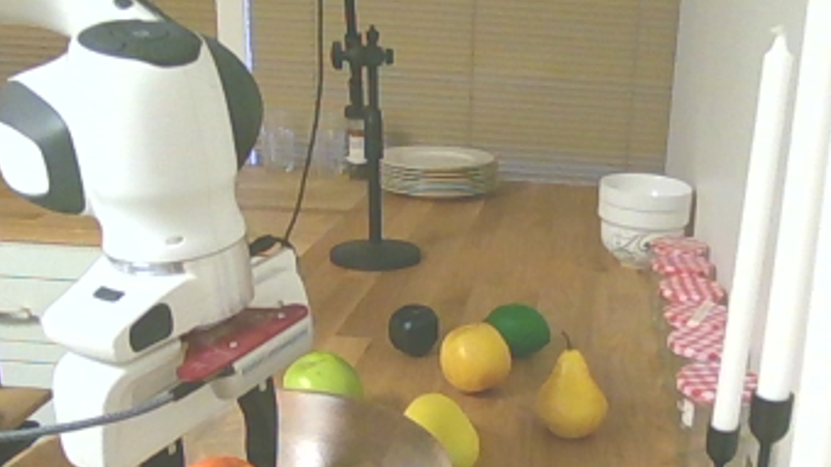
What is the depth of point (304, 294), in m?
0.702
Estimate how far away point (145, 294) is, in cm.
56.4
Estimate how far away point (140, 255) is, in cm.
57.4
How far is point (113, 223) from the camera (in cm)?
57.0
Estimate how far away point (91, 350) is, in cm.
54.8
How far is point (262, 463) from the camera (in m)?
0.709
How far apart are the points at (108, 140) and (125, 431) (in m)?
0.176
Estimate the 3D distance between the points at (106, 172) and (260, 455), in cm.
25.1
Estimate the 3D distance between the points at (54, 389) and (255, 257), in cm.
16.1
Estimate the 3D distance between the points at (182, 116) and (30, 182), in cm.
11.8
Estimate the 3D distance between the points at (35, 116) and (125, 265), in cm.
10.1
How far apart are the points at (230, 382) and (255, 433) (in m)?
0.064
